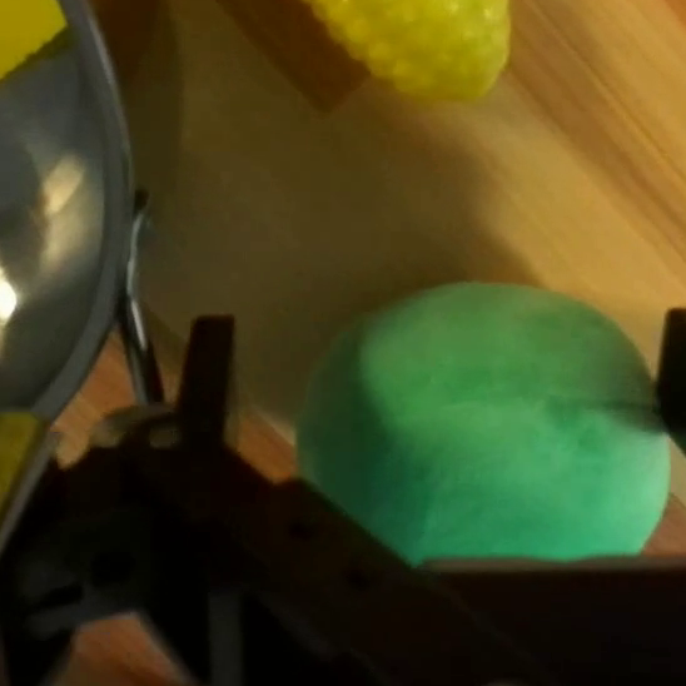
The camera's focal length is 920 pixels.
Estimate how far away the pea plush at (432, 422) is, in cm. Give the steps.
Physical size ~ 6.4 cm
Opposite edges: (296, 425), (657, 419)
Size in pixels = sqrt((657 - 296)**2 + (425 - 419)**2) = 361 px
Depth = focal length * physical size / size in pixels = 920 * 6.4 / 361 = 16.3 cm
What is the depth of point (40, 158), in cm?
19.5
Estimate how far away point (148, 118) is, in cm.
18.9
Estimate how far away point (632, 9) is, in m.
0.166
